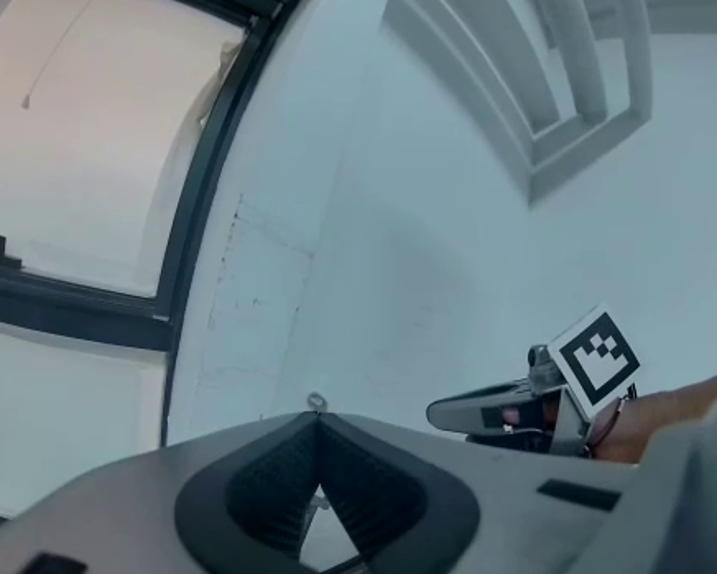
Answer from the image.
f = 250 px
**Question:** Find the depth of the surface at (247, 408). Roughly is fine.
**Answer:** 28 cm

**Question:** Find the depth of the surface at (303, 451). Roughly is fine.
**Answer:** 8 cm

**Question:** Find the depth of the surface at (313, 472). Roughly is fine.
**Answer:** 9 cm

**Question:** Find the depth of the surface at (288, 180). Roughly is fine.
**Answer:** 26 cm

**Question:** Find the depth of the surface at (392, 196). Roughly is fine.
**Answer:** 43 cm

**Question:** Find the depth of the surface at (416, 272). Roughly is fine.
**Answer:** 51 cm

